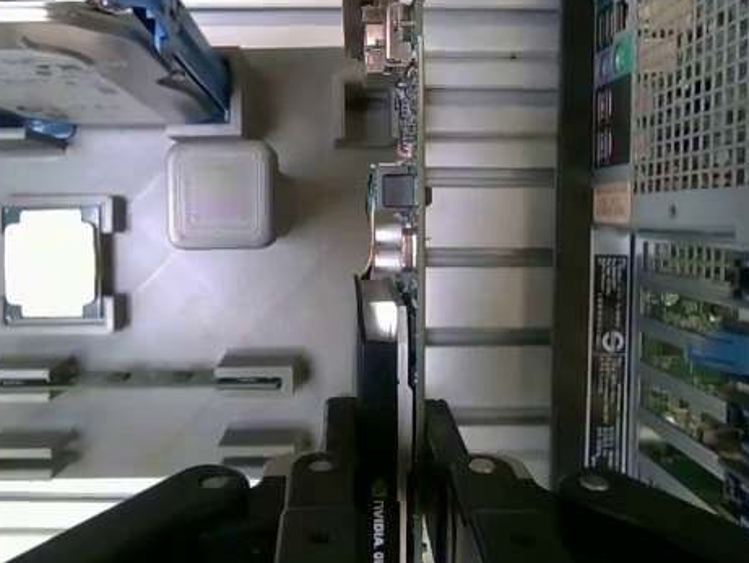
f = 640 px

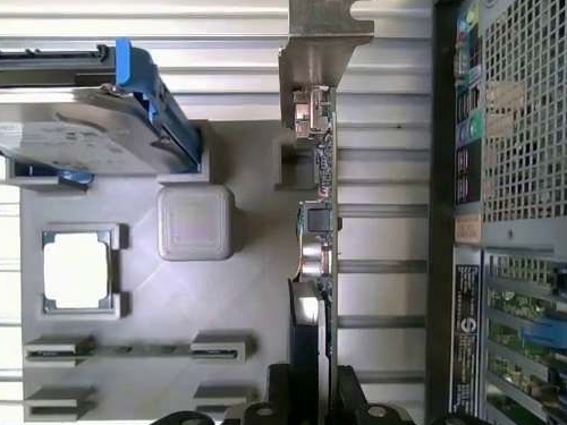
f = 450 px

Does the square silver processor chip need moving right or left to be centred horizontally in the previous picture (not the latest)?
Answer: Right.
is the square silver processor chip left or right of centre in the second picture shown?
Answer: Left.
